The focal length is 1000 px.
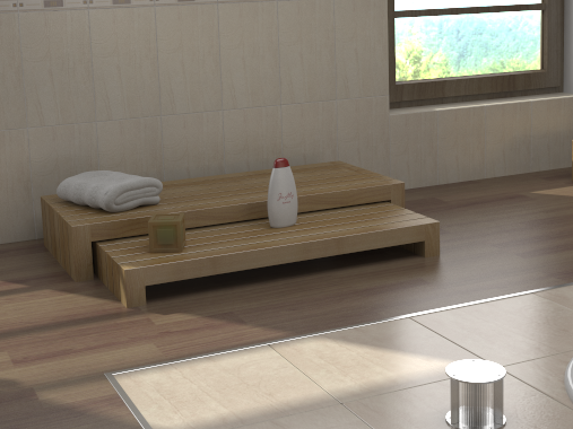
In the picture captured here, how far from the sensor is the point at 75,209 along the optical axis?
406cm

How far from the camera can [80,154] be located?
4492 millimetres

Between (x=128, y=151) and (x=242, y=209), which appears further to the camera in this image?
(x=128, y=151)

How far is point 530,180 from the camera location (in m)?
5.35

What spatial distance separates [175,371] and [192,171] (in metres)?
1.91

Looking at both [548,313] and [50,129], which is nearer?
[548,313]

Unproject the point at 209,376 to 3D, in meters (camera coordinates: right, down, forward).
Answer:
(-0.22, 0.46, 2.90)

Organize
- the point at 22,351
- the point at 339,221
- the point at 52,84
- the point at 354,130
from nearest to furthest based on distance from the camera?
the point at 22,351, the point at 339,221, the point at 52,84, the point at 354,130

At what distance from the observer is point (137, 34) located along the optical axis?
4.49 metres

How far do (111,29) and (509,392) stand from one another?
256 centimetres

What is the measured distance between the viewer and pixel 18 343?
10.5 ft

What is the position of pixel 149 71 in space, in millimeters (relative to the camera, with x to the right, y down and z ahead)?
(-624, -653, 4544)

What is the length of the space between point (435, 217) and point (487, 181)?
0.86m

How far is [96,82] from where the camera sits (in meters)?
4.46

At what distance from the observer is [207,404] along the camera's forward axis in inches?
107

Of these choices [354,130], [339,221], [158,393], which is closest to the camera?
[158,393]

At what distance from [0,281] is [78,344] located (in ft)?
2.75

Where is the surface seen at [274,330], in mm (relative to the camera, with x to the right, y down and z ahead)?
(-40, 370, 3249)

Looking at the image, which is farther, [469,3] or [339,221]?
[469,3]

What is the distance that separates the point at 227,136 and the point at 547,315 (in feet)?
6.53

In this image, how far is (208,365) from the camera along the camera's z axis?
2.98m

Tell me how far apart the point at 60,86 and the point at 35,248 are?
2.36 feet

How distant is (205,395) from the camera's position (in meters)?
2.77
